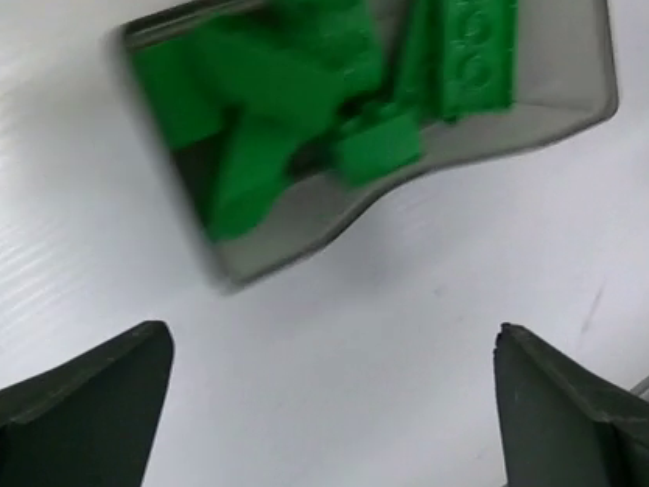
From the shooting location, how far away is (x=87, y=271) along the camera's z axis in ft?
0.765

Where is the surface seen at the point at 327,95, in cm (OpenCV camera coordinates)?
(0.1, -4.6, 19.2)

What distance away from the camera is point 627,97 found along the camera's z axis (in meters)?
0.305

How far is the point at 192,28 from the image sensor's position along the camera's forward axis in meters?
0.188

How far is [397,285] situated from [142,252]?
0.115 metres

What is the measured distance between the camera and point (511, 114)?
0.282 m

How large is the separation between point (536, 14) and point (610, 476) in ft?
0.803

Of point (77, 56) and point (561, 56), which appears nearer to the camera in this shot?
point (77, 56)

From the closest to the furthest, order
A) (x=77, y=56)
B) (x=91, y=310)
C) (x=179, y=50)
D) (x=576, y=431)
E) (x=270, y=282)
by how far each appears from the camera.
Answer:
(x=576, y=431) → (x=179, y=50) → (x=77, y=56) → (x=91, y=310) → (x=270, y=282)

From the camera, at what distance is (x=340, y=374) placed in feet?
0.939

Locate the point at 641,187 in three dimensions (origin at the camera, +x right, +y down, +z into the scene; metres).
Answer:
(0.171, -0.030, 0.324)

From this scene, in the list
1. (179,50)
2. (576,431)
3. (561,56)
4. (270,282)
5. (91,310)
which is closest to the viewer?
(576,431)

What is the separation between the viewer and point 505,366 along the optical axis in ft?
0.430

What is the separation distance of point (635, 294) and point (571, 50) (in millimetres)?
149

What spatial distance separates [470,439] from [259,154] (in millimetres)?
209

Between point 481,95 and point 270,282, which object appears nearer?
point 481,95

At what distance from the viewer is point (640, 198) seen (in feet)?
1.068

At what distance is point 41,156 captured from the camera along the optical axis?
0.714 ft

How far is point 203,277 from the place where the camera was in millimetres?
250

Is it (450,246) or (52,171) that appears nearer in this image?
(52,171)

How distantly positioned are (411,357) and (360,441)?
50 millimetres

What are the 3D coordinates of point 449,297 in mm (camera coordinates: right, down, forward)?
(61, 27, 298)

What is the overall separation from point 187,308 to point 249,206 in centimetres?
6.2
